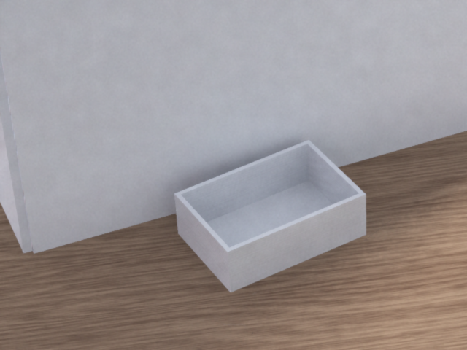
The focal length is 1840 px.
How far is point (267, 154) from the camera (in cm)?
137.0
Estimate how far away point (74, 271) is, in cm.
132.5
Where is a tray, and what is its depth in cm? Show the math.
Position in the image: (271, 215)
Edges: (191, 247), (350, 179)
Size in pixels = √((350 − 191)² + (247 − 179)²) = 173 px
Actual size ≈ 12.5 cm
Depth = focal length × actual size / size in pixels = 1840 × 12.5 / 173 = 132.9 cm
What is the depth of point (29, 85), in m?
1.256
